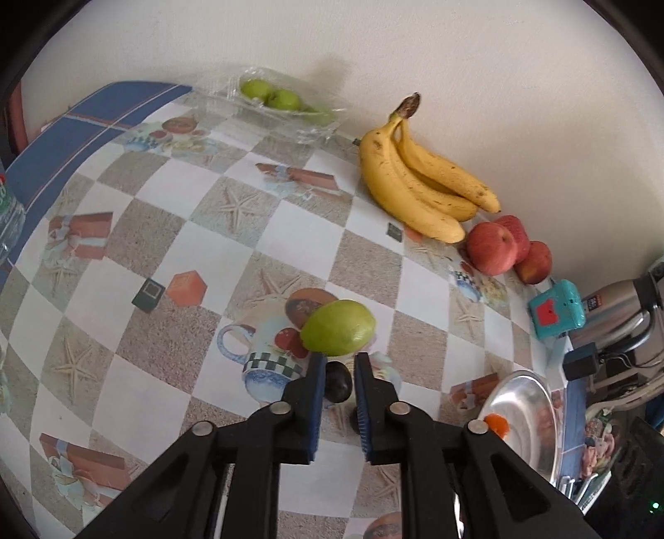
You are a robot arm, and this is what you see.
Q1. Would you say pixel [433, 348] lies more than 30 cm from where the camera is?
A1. no

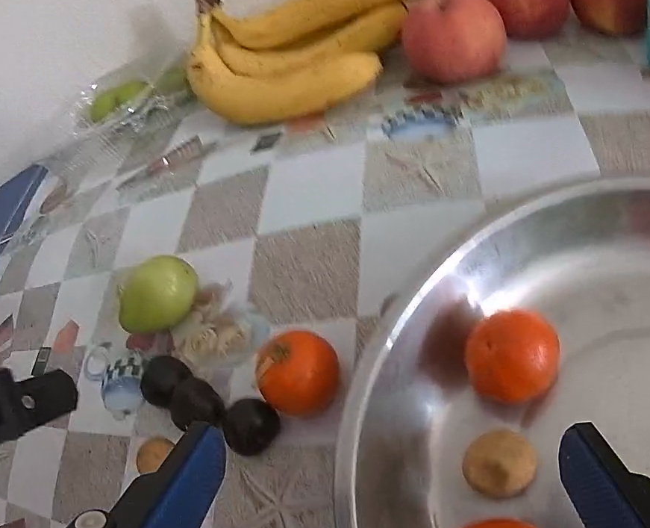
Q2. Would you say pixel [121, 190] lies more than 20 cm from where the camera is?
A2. yes

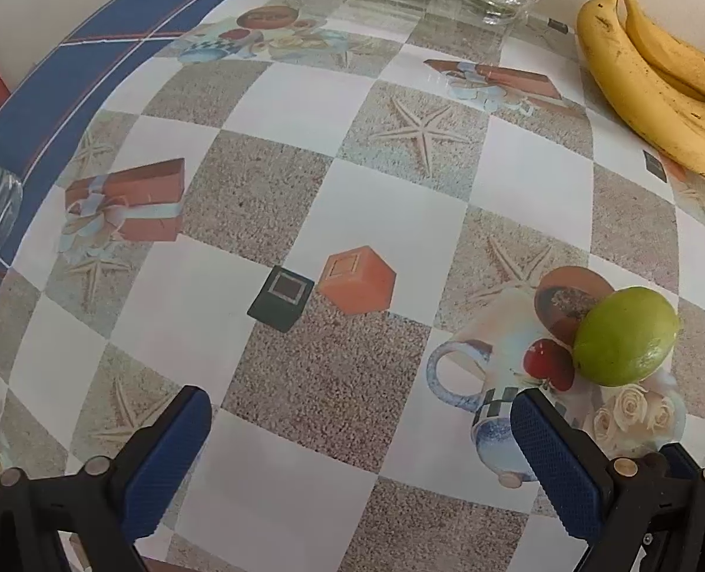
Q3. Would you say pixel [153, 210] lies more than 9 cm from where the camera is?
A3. yes

